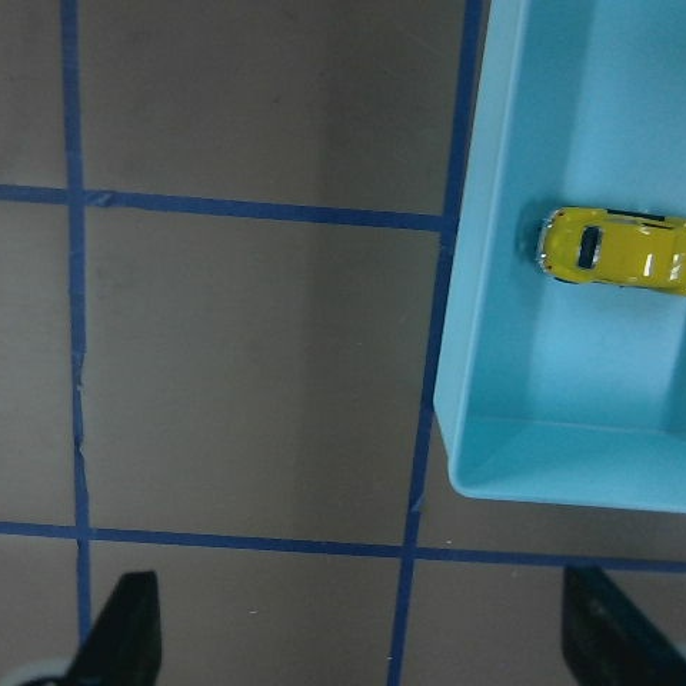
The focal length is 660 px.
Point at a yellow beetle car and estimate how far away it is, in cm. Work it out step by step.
Pixel: (588, 243)
Opposite edges: (623, 285), (631, 213)
Apparent size = √((631 − 623)² + (285 − 213)²) = 72 px
True size ≈ 4.4 cm
Depth = focal length × true size ÷ apparent size = 660 × 4.4 ÷ 72 = 40.3 cm
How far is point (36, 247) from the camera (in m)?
0.430
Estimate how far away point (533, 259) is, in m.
0.428
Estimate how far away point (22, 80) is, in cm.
40.2
